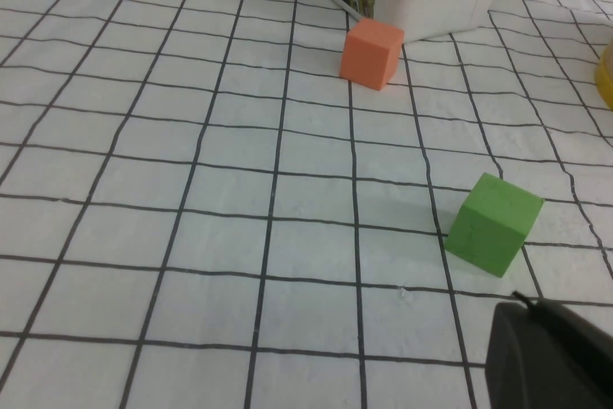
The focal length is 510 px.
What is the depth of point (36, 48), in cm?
37.1
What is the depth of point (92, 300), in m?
0.23
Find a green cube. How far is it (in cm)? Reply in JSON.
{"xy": [493, 224], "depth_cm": 26.1}
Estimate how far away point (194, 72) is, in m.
0.38
